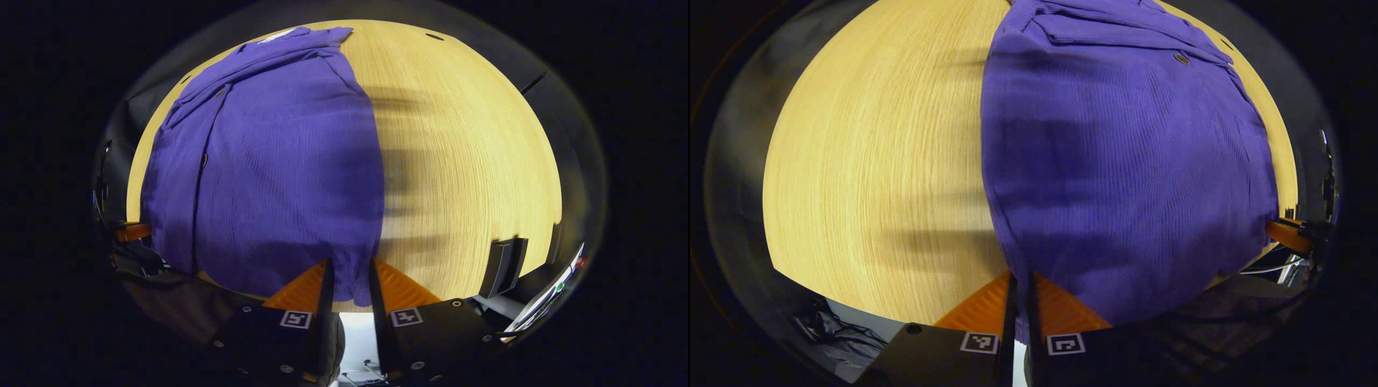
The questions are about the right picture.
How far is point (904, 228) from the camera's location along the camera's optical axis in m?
0.13

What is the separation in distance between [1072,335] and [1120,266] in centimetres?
8.3

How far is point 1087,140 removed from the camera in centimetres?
14.1

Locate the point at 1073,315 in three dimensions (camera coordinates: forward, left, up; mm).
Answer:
(88, -20, -69)

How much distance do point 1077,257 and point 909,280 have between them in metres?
0.12

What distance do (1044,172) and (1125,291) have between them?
117mm

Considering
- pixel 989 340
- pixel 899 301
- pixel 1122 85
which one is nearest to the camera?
pixel 989 340

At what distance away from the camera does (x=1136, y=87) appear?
15.1 centimetres

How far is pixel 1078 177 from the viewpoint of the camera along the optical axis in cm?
13.8

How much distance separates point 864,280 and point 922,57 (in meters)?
0.24

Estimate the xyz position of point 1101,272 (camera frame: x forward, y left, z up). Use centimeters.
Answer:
(13.2, -4.8, -6.3)

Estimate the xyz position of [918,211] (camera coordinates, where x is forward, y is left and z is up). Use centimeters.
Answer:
(13.0, 7.9, -1.4)

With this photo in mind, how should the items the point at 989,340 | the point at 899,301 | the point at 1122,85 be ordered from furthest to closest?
the point at 1122,85, the point at 899,301, the point at 989,340

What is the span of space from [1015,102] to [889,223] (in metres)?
0.14

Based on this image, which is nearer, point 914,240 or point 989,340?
point 989,340

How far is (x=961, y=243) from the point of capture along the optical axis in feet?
0.42

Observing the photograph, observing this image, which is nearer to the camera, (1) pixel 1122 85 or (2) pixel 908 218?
(2) pixel 908 218

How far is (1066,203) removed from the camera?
0.443 ft

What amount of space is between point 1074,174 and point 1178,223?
0.321 ft

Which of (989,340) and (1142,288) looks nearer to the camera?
(989,340)

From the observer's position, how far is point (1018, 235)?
0.431 feet

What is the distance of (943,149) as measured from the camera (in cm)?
13.6

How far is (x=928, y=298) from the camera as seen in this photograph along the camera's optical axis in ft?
0.40
